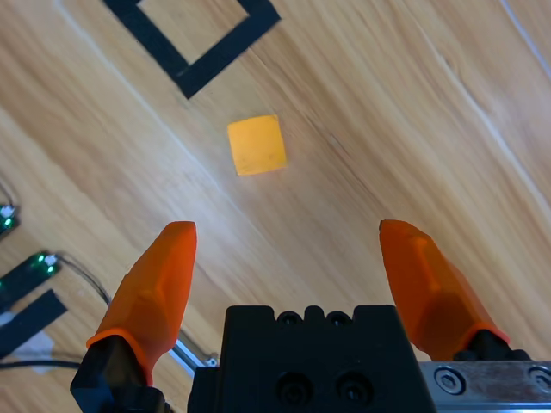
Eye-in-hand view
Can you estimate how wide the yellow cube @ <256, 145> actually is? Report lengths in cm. 3.9 centimeters or so.
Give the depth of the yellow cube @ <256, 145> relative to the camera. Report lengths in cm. The depth is 25.2 centimeters.
